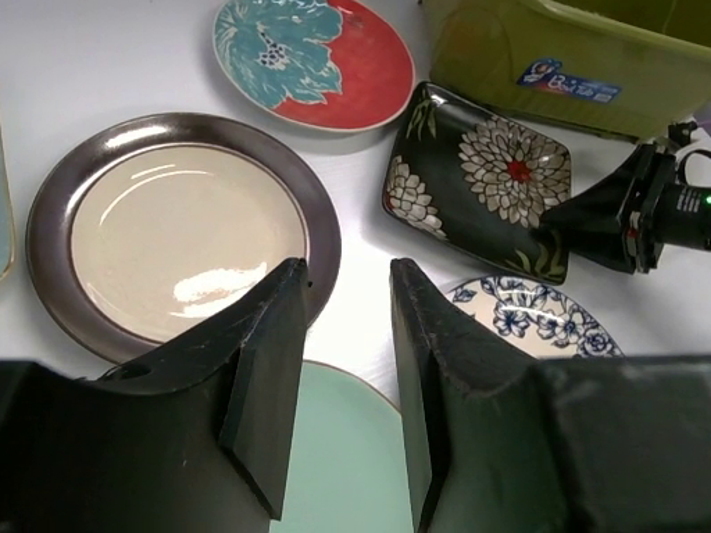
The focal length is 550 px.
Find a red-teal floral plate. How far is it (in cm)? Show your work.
Position in the image: (303, 50)
Endpoints: (215, 23), (412, 88)
Span in pixels = √((412 − 215)² + (88 − 23)²) = 207 px
Actual span ≈ 20.9 cm
Distance from the camera = focal length × actual span / span in pixels = 550 × 20.9 / 207 = 55.5 cm
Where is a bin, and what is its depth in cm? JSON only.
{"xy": [578, 11], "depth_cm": 48.7}
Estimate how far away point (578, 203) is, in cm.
52.0
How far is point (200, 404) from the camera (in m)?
0.061
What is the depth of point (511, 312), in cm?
48.1
